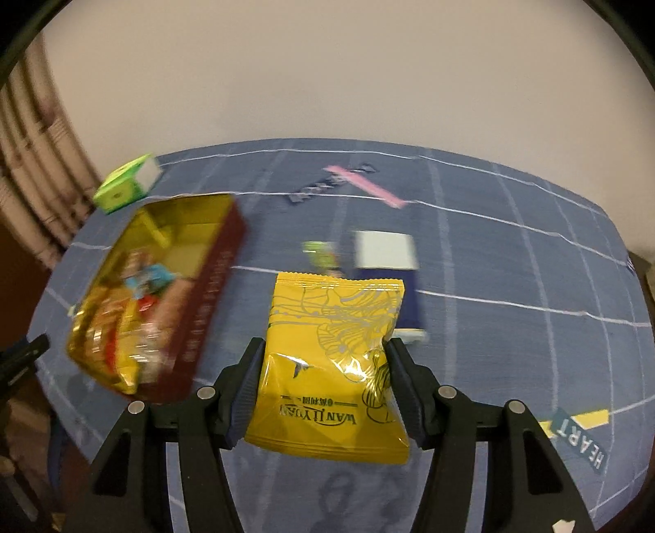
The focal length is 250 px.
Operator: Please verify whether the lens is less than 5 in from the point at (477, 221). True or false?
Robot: false
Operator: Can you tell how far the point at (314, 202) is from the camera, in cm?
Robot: 30.7 cm
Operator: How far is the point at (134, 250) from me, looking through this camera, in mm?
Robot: 267 mm
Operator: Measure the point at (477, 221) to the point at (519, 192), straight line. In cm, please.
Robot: 14.0 cm
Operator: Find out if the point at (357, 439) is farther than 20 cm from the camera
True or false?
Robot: false
